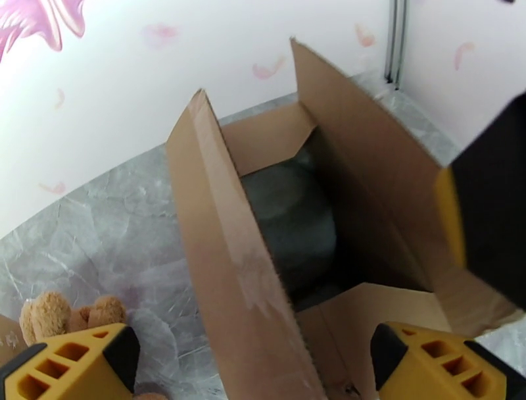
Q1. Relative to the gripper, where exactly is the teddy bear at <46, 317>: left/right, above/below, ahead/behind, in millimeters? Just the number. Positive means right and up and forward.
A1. (-211, -101, 62)

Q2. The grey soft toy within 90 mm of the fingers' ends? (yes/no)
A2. no

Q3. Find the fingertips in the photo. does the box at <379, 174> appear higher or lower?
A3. higher

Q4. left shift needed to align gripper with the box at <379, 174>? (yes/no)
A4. no

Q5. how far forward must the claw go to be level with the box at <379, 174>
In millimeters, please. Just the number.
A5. 88

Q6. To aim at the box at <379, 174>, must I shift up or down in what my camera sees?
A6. up

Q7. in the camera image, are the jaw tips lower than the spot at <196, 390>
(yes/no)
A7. no

